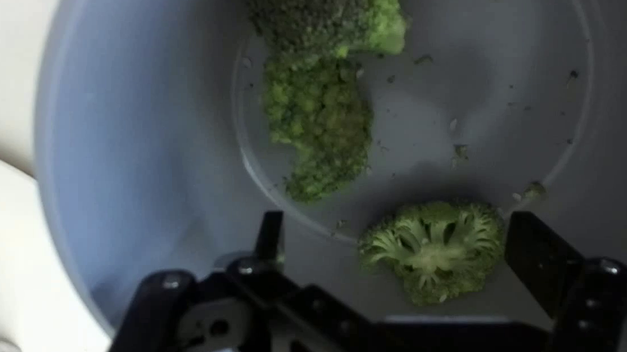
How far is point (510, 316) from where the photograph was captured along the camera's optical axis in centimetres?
19.6

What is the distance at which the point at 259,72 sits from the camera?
187mm

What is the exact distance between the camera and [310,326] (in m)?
0.085

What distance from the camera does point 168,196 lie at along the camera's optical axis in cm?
15.3

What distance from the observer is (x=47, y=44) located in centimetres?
7.5

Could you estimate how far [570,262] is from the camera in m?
0.124

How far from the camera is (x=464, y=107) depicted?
7.58 inches

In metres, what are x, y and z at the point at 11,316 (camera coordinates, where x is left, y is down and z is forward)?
(0.204, 0.095, 0.281)

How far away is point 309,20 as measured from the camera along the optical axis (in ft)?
0.403

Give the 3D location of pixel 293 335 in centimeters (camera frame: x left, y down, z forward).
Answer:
(0.4, 3.4, 8.9)

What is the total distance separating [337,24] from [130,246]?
0.091m

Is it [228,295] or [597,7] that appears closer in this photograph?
[228,295]

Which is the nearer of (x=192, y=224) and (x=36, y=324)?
(x=192, y=224)

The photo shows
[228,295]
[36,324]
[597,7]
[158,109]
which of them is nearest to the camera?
[228,295]

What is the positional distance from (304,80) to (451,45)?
72 mm

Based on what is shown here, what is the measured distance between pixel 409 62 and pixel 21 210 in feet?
0.749

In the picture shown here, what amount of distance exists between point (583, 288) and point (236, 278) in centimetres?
8.6

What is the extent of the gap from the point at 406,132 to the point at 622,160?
9.2 centimetres

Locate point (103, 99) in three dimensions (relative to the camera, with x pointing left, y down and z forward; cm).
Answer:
(5.0, -1.8, 10.0)

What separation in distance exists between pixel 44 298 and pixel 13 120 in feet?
0.400

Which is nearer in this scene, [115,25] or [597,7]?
[115,25]

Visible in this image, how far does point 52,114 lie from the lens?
84mm

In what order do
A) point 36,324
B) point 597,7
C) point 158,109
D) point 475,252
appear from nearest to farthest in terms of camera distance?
point 158,109 → point 597,7 → point 475,252 → point 36,324
